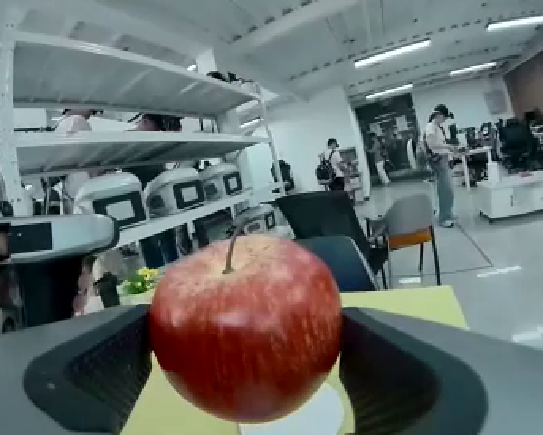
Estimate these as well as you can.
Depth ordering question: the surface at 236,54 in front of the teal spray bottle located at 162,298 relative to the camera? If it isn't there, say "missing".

missing

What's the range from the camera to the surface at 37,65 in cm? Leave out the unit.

64.3

